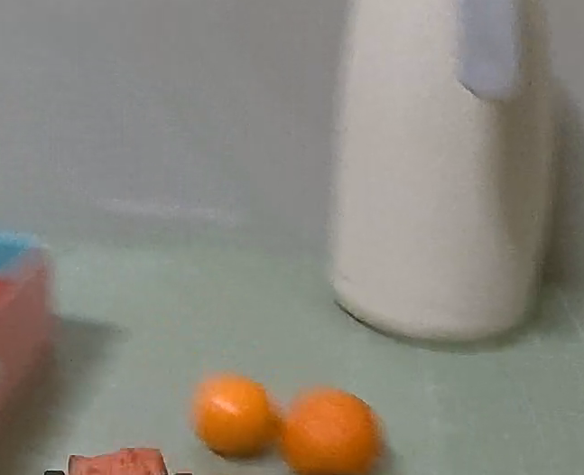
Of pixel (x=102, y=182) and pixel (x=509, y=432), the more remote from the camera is pixel (x=102, y=182).
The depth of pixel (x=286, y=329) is 384 millimeters.
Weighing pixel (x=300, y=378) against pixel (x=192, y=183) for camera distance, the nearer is pixel (x=300, y=378).
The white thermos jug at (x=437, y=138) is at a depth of 339 millimeters.
